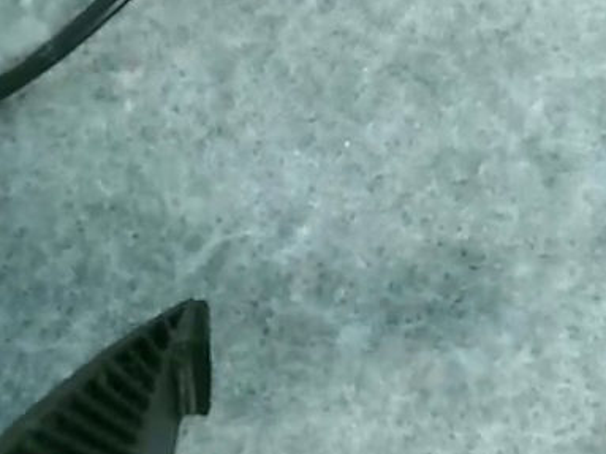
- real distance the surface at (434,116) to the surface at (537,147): 2cm
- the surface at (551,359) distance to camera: 14cm
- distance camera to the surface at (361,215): 14cm
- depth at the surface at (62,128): 14cm
